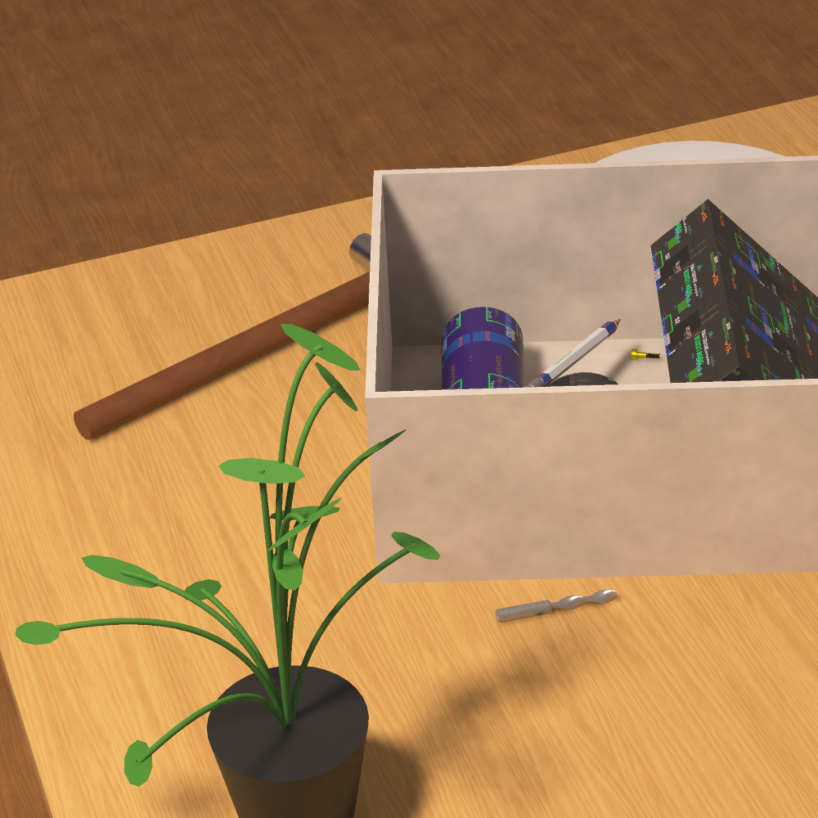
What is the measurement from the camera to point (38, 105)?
366.9 cm

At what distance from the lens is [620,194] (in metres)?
1.773

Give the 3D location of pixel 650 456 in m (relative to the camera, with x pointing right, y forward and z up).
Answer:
(0.169, 1.560, -0.033)

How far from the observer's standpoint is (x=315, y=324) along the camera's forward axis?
1.878 metres

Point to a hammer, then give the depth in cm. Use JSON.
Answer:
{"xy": [227, 352], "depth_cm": 183.4}

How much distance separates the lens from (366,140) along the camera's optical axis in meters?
3.535

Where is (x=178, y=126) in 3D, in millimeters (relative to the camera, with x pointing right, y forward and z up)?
(-371, 3595, 455)

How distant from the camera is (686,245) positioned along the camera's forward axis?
1722 millimetres

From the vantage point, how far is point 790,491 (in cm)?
157.8

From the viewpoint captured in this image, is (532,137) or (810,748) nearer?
(810,748)

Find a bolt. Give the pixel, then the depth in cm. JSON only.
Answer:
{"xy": [643, 355], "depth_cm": 182.9}

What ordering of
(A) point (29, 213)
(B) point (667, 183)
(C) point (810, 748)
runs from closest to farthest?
(C) point (810, 748), (B) point (667, 183), (A) point (29, 213)

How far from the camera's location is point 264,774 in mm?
1361

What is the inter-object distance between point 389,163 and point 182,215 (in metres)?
0.339

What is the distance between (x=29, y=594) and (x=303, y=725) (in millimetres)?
333

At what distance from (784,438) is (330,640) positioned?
0.350m

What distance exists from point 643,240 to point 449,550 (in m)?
0.342

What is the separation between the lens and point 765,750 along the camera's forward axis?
1484 millimetres

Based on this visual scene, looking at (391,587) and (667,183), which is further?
(667,183)
